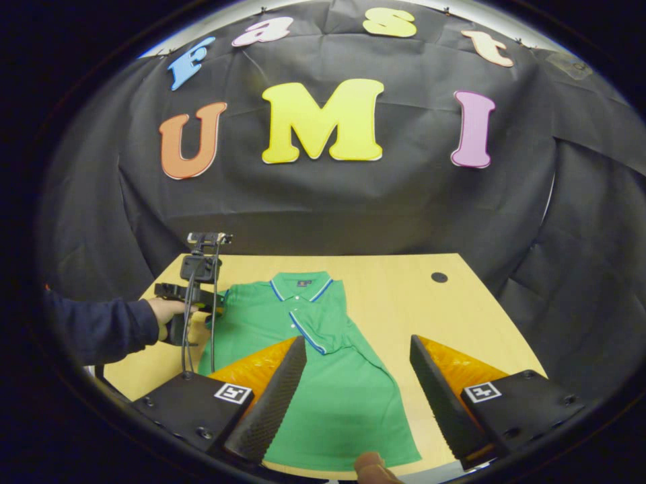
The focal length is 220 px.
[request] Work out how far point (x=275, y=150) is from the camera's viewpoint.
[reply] 582 mm
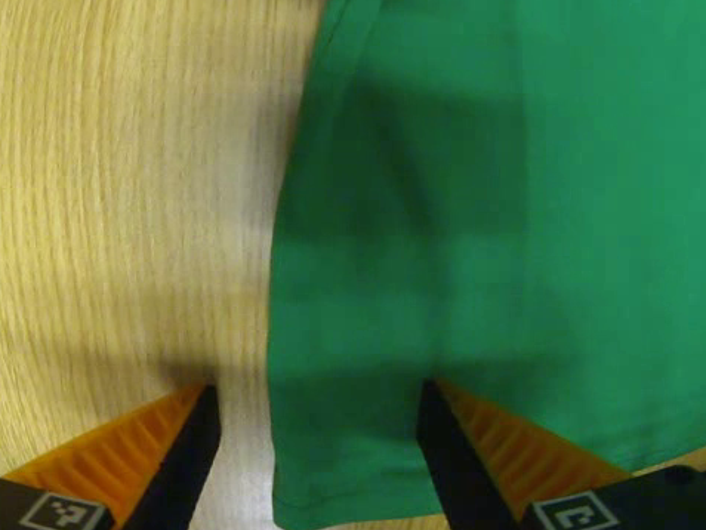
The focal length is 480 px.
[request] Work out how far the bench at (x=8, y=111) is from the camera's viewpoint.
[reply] 119 mm
